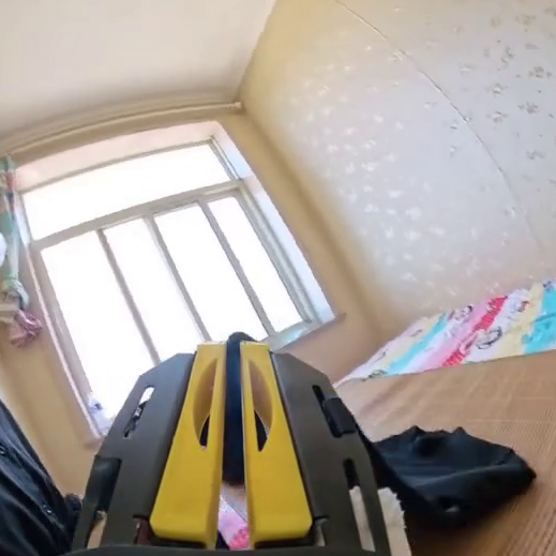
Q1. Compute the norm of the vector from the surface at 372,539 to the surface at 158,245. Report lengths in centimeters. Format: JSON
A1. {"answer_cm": 231.5}

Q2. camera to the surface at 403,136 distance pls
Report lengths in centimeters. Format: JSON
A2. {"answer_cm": 176.8}

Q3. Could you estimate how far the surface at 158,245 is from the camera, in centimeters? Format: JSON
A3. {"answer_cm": 215.3}

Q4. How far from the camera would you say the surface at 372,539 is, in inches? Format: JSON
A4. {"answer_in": 1.9}

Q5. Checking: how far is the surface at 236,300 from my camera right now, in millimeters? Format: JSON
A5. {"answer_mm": 2264}

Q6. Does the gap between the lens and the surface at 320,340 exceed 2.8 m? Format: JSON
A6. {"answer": false}

